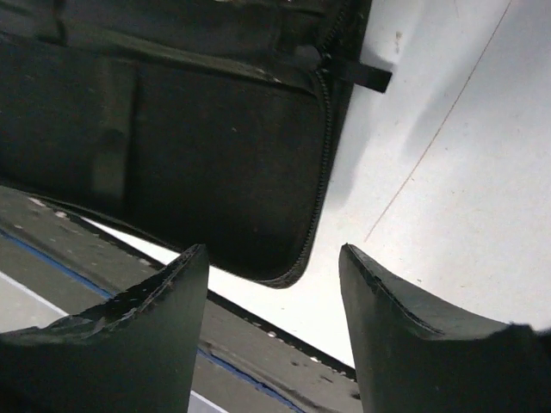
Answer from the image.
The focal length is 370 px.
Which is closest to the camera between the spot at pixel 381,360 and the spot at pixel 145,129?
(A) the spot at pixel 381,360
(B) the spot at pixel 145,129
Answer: (A)
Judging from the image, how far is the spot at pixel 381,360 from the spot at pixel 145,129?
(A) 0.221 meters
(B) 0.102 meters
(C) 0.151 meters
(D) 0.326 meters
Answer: (C)
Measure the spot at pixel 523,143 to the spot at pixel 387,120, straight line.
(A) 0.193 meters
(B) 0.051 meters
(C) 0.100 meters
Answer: (B)
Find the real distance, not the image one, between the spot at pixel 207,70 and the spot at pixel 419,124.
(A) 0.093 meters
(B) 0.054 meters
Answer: (A)
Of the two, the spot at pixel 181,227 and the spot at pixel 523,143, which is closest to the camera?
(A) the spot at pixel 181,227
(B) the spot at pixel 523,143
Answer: (B)
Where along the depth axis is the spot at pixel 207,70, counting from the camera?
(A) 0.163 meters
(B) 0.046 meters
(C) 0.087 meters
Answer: (A)
